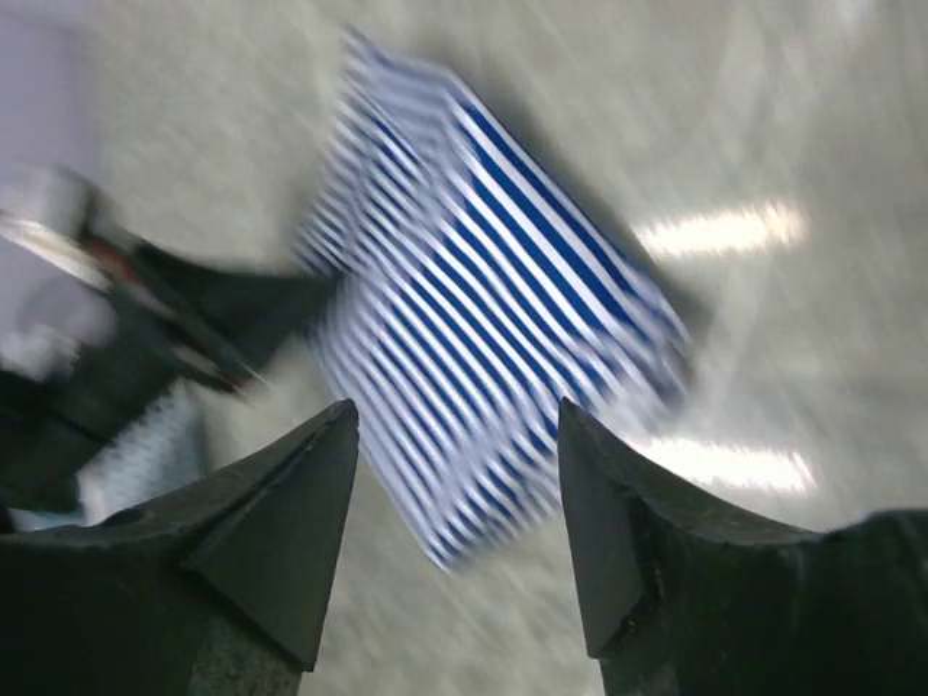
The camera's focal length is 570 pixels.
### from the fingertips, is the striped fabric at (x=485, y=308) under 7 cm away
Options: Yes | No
No

